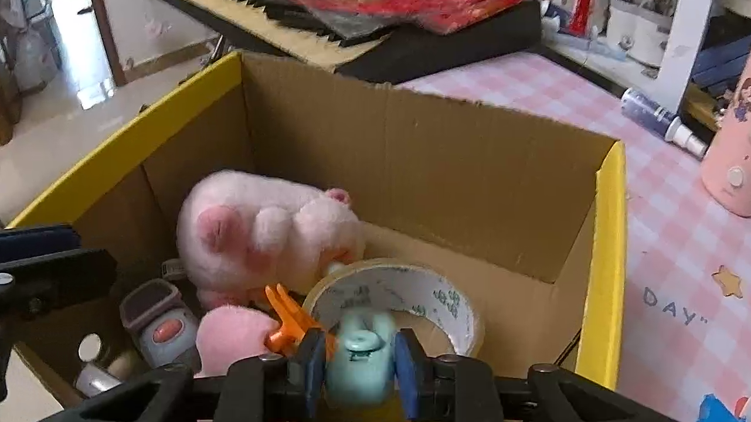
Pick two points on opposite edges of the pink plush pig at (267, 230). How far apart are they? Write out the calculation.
Physical size ≈ 10.1 cm
Edges: (177, 248), (354, 213)
Size in the image = √((354 − 177)² + (248 − 213)²) = 180 px
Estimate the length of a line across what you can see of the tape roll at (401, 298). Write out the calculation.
Physical size ≈ 8.6 cm
Edges: (319, 282), (483, 322)
Size in the image = √((483 − 319)² + (322 − 282)²) = 169 px
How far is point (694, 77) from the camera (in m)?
0.41
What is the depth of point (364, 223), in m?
0.31
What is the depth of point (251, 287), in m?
0.23
